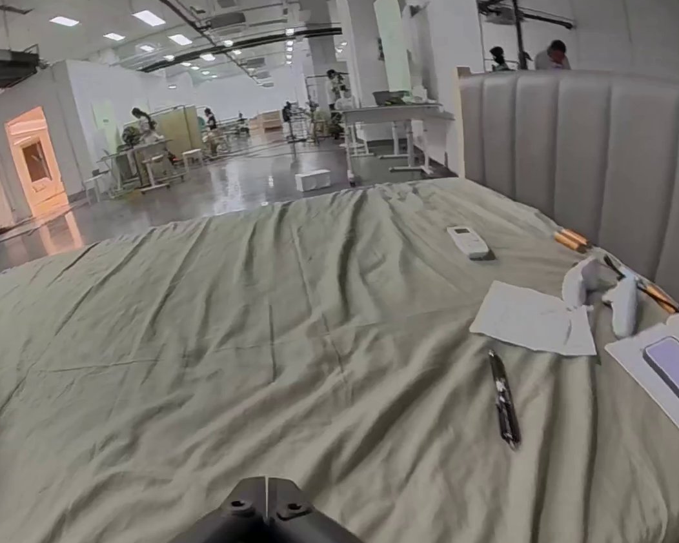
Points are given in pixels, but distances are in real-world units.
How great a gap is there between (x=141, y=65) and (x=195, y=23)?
4.828ft

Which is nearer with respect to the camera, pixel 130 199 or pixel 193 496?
pixel 193 496

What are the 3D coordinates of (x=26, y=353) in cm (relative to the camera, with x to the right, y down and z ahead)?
(-54.8, 12.9, 47.0)

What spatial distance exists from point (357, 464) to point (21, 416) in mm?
443

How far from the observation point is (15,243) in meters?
4.081

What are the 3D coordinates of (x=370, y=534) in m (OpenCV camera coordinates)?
(0.032, 0.194, 0.228)

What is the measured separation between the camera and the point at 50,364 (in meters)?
0.439

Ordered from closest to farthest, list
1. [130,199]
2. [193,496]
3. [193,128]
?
[193,496] < [130,199] < [193,128]

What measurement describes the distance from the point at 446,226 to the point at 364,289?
330mm

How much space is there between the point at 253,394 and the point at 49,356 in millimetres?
392

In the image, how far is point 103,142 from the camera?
20.199 ft

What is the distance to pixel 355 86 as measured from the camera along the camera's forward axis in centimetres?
567.5

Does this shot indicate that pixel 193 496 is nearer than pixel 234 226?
Yes

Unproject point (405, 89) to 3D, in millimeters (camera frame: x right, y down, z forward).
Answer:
(774, -1970, 3709)

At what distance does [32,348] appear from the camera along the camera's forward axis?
48.4 cm

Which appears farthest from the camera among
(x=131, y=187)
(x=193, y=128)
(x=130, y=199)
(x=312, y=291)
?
(x=193, y=128)

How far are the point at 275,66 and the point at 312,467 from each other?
26.678 feet

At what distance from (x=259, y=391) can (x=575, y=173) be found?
2.477ft

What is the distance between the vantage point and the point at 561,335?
42.1 centimetres

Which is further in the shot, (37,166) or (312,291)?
(37,166)

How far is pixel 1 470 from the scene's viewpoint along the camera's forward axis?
248 millimetres

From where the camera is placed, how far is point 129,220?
368.8 centimetres

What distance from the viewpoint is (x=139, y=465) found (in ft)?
0.930
